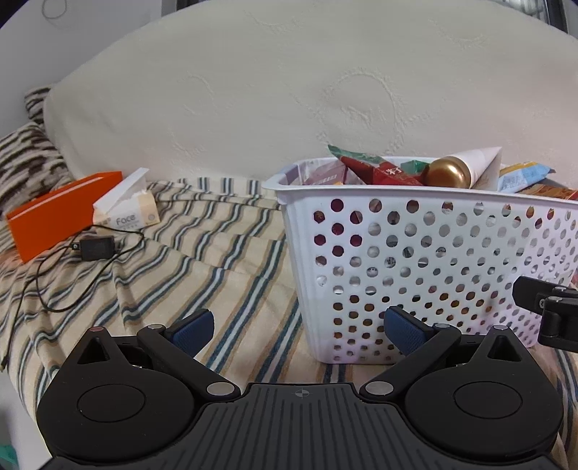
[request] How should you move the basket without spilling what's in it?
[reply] Grip the rim firmly and keep it level.
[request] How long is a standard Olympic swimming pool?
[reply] A standard Olympic swimming pool is 50 metres long.
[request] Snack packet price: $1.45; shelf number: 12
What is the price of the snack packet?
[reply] $1.45
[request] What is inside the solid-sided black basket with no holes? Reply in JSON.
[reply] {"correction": "The basket is white and has many holes in its sides", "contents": "assorted packets and a tube-like item with a gold end"}
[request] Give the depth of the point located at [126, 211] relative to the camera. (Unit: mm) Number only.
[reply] 453
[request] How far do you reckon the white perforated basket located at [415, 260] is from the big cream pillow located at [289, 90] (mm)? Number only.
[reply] 432
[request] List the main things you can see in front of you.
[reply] Basket of packaged items, striped cloth, cream cushion, orange box, white object, black cable
